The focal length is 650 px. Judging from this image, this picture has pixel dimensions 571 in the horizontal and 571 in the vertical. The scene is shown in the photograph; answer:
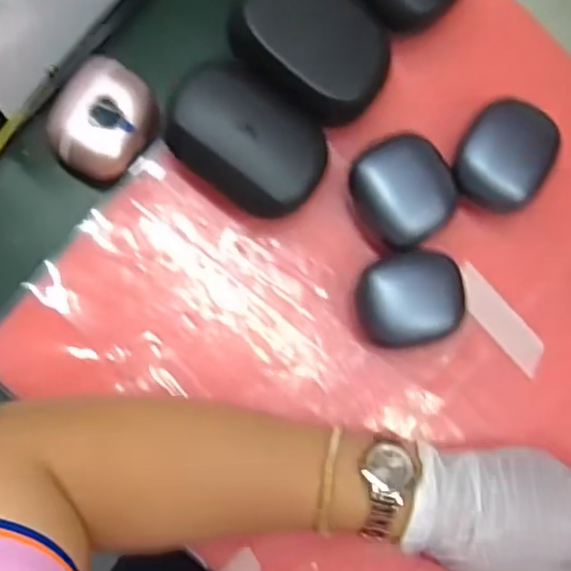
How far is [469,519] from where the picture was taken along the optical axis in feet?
1.00

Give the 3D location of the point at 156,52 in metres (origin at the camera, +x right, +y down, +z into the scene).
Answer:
(-0.076, -0.130, 0.398)

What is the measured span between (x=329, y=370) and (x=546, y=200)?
0.15 metres

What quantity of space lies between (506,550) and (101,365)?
0.752 ft

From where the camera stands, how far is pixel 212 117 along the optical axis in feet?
1.14

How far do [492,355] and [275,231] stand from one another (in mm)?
142

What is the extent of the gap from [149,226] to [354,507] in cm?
18.7

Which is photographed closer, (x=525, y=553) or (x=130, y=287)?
(x=525, y=553)

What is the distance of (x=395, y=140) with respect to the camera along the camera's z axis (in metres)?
0.37

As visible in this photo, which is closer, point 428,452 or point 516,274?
point 428,452

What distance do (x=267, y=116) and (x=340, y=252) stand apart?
0.08m

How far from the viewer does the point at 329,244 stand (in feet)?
1.25

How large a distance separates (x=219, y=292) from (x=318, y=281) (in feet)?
0.19

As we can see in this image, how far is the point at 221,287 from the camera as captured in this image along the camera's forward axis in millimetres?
364

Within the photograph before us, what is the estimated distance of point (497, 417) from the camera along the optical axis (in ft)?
1.21

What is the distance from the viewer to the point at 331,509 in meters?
0.30

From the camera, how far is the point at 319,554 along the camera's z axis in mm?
348

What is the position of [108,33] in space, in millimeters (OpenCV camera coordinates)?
(-101, -138, 386)

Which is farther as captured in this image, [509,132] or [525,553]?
[509,132]

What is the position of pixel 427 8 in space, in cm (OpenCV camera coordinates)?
(7.1, -13.8, 37.5)

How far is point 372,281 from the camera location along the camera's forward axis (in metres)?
0.36

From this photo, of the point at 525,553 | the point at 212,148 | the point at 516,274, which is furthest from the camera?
the point at 516,274

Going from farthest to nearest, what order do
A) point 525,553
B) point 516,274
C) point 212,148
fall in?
point 516,274
point 212,148
point 525,553
